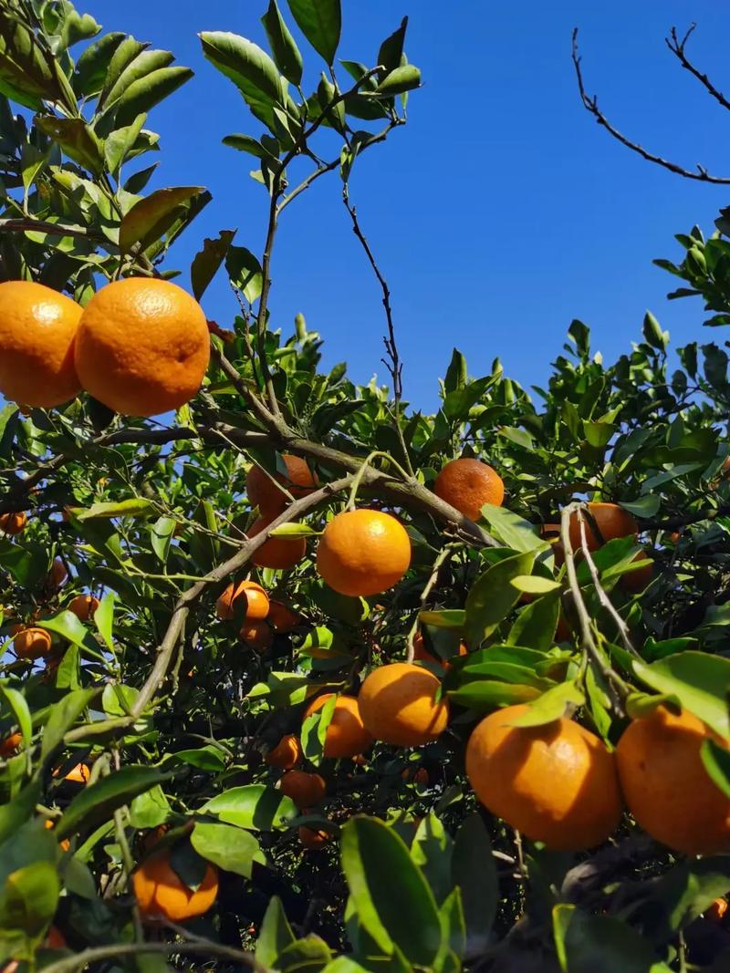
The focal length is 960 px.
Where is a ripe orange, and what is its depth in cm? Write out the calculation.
Position in the image: (546, 781)
Edge pixels: (472, 734), (616, 823)
Size in the image = sqrt((616 - 472)^2 + (823 - 734)^2) = 169 px
True size: about 7.5 cm
Depth = focal length * true size / size in the image = 960 * 7.5 / 169 = 42.6 cm
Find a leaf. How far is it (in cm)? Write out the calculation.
Position in the image: (390, 891)
Edge pixels: (352, 817), (428, 965)
Size in the image = sqrt((428 - 352)^2 + (965 - 817)^2) = 166 px
True size: about 6.9 cm
Depth = focal length * true size / size in the image = 960 * 6.9 / 166 = 39.9 cm
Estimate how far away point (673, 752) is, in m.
0.400
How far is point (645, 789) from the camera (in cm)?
40.6
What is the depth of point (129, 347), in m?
0.541
